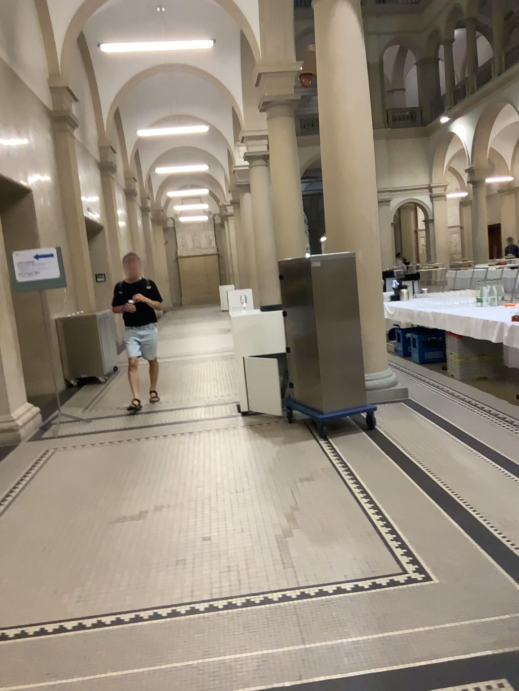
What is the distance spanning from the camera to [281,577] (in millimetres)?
2617

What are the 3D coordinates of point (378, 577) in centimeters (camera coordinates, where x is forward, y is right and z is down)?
(255, 53, 105)

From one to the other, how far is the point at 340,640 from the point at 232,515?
1290 mm

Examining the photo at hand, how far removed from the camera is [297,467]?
13.4 feet

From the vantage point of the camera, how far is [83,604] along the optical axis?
255 cm

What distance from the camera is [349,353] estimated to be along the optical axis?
15.6 feet

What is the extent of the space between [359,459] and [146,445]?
6.18 ft

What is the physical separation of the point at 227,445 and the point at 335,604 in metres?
2.45

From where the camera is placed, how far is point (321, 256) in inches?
184

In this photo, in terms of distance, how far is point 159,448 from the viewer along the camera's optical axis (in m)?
4.81

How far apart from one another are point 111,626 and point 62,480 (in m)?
2.00

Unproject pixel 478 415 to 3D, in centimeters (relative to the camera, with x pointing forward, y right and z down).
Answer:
(479, 183, 61)

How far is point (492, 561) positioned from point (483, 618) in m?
0.44

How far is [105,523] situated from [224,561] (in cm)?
94

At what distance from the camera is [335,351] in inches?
187

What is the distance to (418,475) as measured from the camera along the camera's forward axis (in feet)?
12.1

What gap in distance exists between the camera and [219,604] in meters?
2.44

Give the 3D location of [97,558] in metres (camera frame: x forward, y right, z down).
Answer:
(2.96, -0.85, 1.12)
